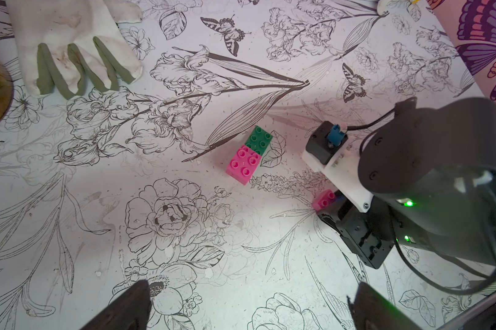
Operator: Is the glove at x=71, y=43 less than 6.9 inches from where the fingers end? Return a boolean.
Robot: false
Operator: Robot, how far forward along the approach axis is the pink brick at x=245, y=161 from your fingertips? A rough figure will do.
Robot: 7 inches forward.
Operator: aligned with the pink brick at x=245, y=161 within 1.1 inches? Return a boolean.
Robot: true
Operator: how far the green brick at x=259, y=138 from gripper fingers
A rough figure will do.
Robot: The fingertips are 9 inches from the green brick at x=259, y=138.
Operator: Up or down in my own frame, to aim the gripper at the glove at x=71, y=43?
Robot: For pointing at the glove at x=71, y=43, the required vertical shift in the gripper's own frame is up.
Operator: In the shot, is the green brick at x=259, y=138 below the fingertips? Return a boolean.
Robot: False.
